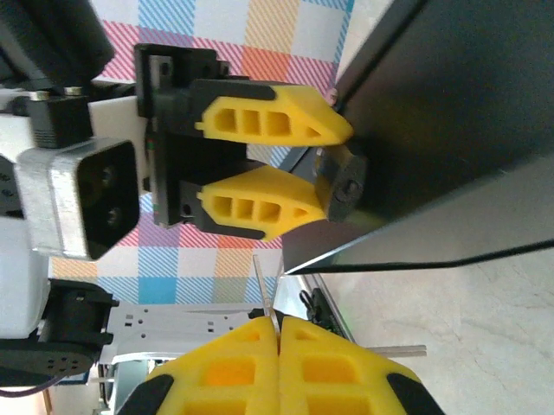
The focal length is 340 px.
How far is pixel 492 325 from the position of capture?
0.921 ft

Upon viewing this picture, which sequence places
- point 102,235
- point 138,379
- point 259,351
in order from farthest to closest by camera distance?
point 138,379
point 102,235
point 259,351

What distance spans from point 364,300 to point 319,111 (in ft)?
1.249

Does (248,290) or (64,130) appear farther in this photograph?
(248,290)

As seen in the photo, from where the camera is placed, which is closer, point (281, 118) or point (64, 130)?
point (64, 130)

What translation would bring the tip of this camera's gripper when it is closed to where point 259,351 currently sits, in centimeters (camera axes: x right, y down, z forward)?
(-0.4, -0.5, -2.1)

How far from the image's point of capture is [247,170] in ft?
0.645

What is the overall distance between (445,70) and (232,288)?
807 mm

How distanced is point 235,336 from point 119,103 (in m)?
0.129

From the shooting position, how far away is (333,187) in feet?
0.468

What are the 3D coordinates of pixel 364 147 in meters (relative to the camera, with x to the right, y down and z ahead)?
(0.042, -0.028, 0.155)

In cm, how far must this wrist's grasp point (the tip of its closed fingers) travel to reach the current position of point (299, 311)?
64.4

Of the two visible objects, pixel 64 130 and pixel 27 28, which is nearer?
pixel 64 130

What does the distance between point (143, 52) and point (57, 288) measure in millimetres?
358

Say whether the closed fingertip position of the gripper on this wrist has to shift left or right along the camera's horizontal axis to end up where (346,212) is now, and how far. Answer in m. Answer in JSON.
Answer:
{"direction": "right", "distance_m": 0.030}

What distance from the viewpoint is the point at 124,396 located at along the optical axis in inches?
36.59

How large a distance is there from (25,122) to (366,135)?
5.22 inches

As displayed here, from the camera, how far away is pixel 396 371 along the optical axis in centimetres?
6.3

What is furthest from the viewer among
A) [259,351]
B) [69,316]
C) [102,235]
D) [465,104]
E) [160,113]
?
[69,316]

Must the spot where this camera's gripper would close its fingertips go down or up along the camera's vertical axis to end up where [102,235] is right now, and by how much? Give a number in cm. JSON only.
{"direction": "up", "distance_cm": 2.5}

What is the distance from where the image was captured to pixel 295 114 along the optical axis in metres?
0.145

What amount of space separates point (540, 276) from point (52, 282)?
49.1 cm

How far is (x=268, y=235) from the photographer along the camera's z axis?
0.169 m

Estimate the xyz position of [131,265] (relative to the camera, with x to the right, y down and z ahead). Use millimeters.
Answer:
(-321, 130, 767)

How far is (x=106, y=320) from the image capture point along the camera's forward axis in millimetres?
418

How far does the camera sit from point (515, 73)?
0.091 meters

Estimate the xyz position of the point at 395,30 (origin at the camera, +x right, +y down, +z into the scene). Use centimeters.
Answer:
(4.8, -7.0, 13.3)
